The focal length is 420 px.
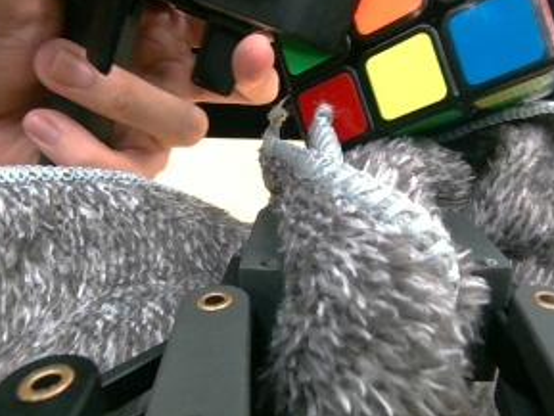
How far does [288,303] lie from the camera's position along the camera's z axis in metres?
0.074

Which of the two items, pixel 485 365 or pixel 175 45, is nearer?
pixel 485 365

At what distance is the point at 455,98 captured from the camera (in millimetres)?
86

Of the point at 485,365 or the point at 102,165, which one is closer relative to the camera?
the point at 485,365

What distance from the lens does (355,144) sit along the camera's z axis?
8.1 centimetres

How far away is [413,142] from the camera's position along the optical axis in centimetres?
8.1

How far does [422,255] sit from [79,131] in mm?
139

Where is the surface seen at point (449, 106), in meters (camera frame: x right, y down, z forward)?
(0.037, -0.022, 0.087)

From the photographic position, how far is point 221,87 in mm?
174

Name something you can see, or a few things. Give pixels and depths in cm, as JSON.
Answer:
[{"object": "cloth", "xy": [369, 296], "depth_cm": 6.5}]

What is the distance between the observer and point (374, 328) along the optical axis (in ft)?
0.212

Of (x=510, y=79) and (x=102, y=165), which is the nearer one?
(x=510, y=79)

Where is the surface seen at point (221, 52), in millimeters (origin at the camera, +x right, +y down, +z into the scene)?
(-22, -62, 170)

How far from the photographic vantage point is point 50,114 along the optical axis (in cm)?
15.7

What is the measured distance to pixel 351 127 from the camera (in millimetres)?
84

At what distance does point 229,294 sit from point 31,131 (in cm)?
11.9

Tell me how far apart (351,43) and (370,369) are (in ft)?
0.227

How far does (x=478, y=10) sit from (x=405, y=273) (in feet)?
0.182
